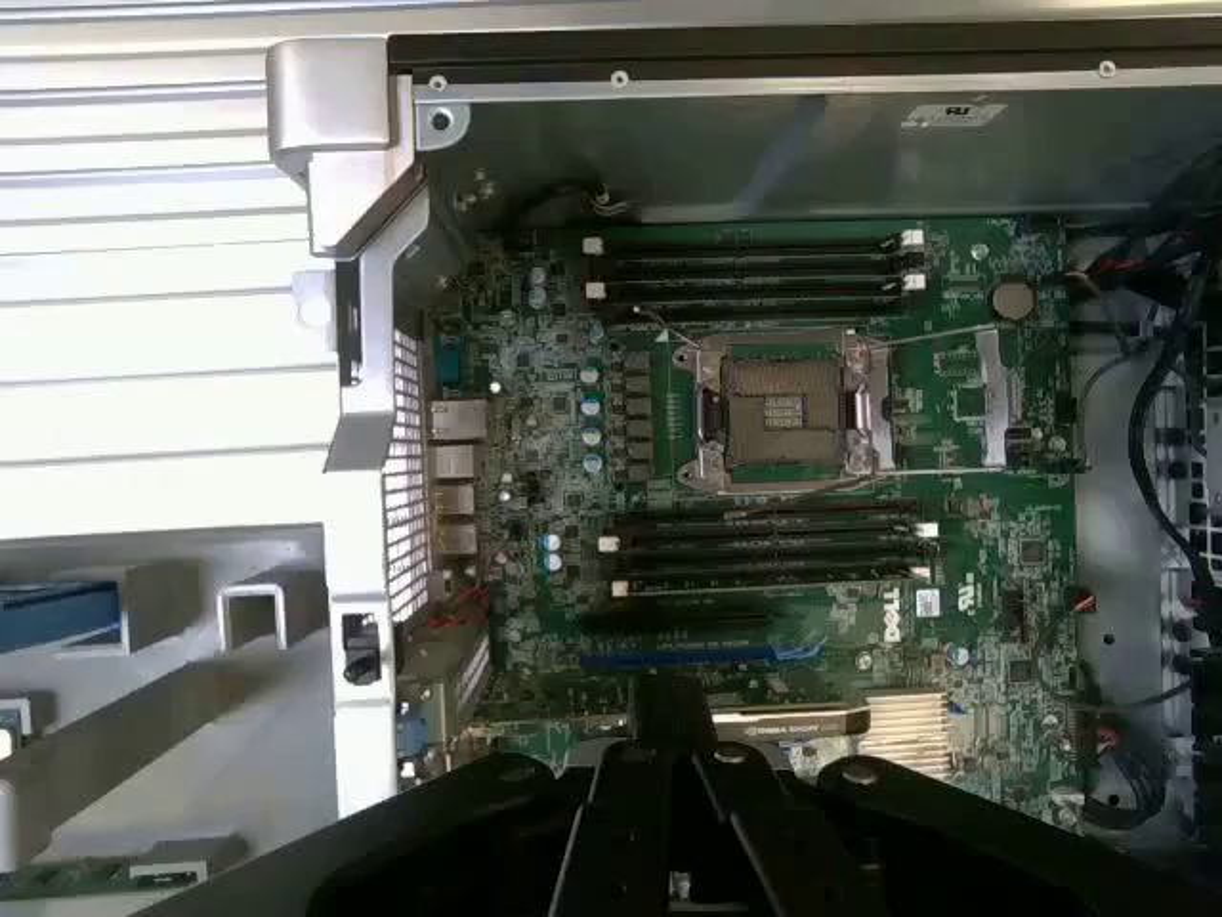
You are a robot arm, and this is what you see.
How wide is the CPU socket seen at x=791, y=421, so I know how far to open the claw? 8.7 centimeters.
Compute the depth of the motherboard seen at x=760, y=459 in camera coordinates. 35.8 centimeters.
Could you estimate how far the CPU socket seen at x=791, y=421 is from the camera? 35.9 centimeters.
